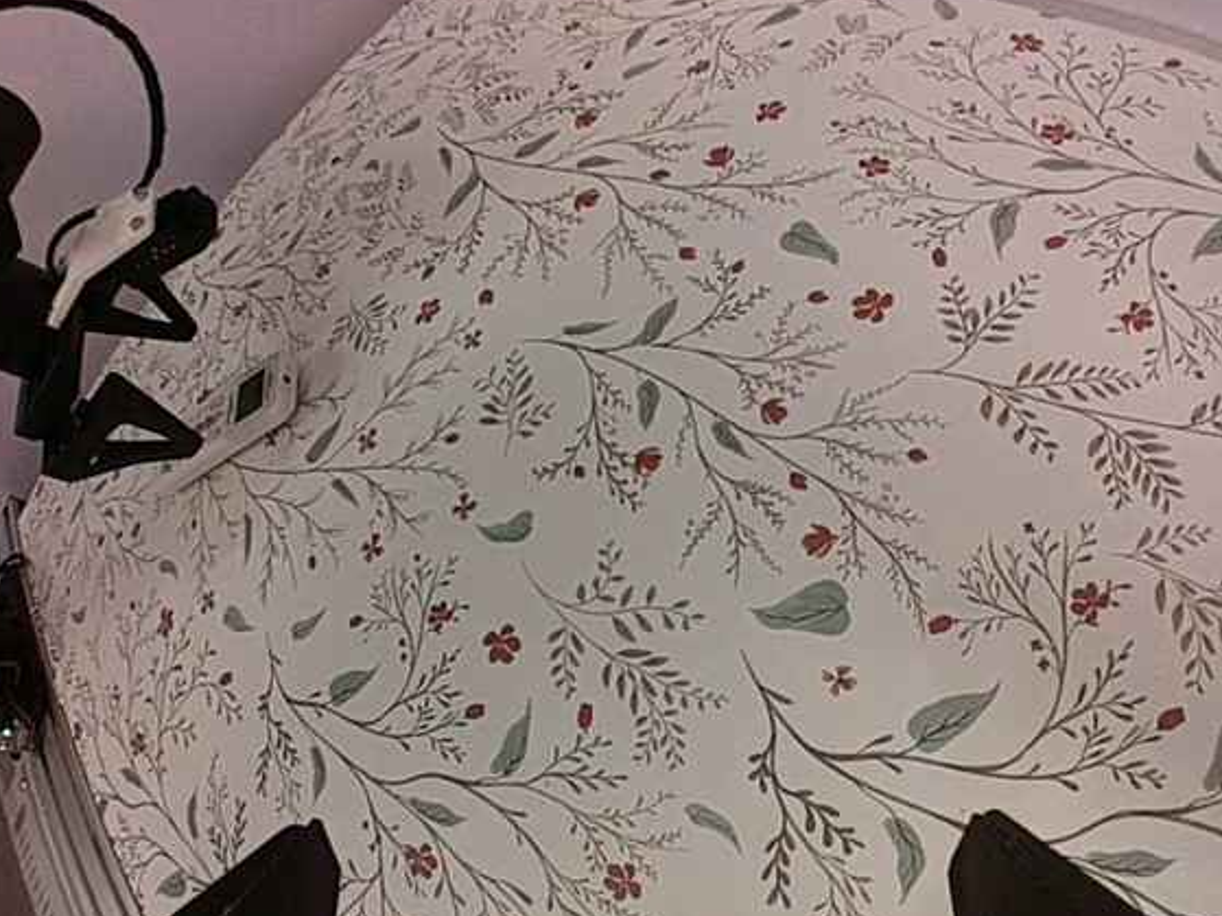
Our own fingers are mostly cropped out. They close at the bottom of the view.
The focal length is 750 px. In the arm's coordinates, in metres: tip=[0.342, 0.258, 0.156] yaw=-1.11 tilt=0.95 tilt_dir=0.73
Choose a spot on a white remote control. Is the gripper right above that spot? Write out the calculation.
White remote control: at (259, 403)
Where the gripper would land: (802, 846)
Error right in the picture ≈ -0.282 m
Error up in the picture ≈ 0.231 m
Picture right, in the arm's axes = (cos(yaw), sin(yaw)) = (cos(-1.11), sin(-1.11)) = (0.445, -0.896)
Picture up, in the arm's axes = (-sin(yaw), cos(yaw)) = (0.896, 0.445)
Move = error right × picture right + error up × picture up = -0.282 × (0.445, -0.896) + 0.231 × (0.896, 0.445) = (0.081, 0.355) m
New position = tip + move = (0.342, 0.258) + (0.081, 0.355) = (0.423, 0.613) m
Distance to move = √(0.081² + 0.355²) = 0.364 m
Lined up (within 0.02 m)? 0.364 ≥ 0.02, so no
